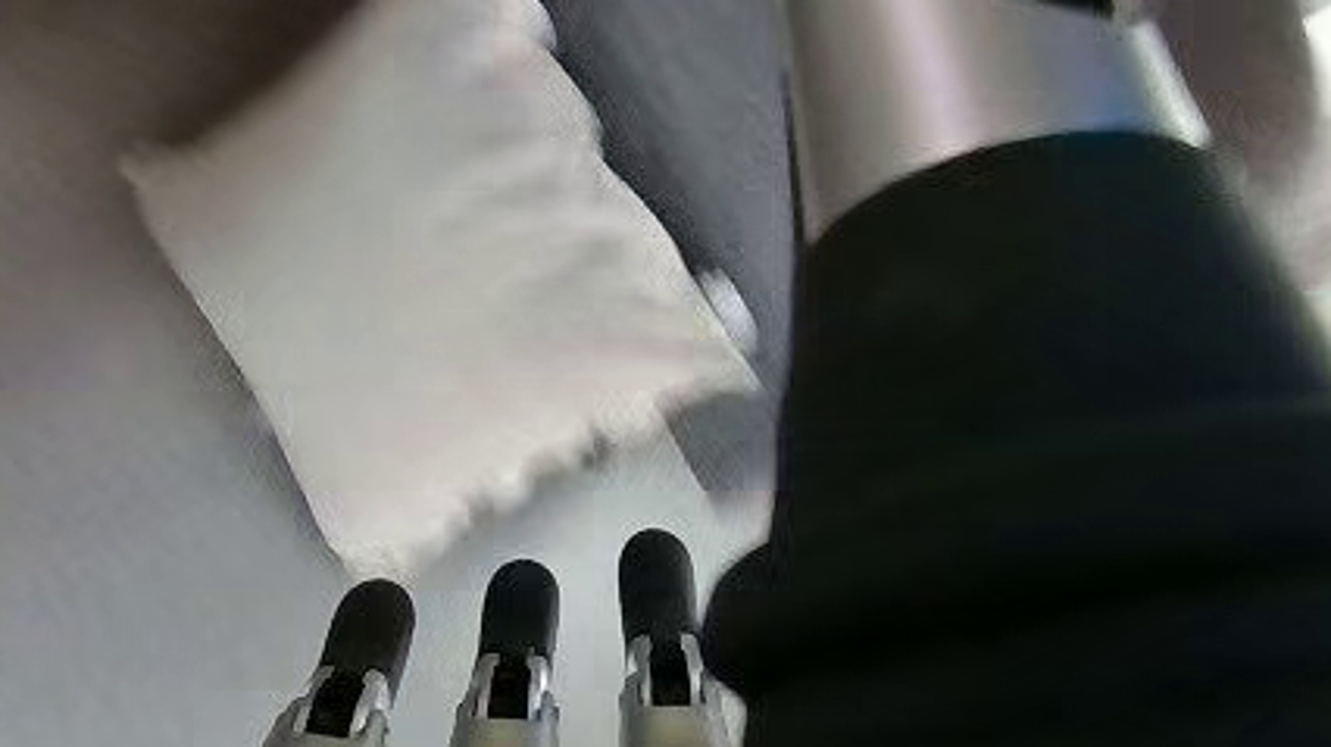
Give me the width of the fabric located at (451, 307), please. Round it. Write numbers in words.
twelve inches
i need the depth for the fabric located at (451, 307)
Round it. Write numbers in words.
twenty-five inches
